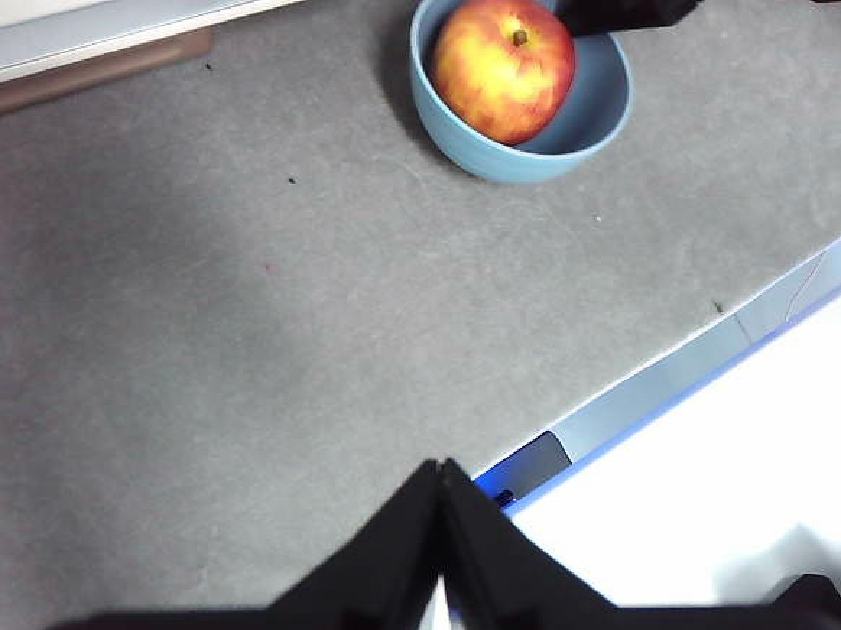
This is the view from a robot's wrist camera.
I need the distance from the fingertips to the apple. Use centimeters. 25.6 centimeters
I need the distance from the fingertips to the blue bowl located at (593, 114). Use centimeters. 29.4 centimeters
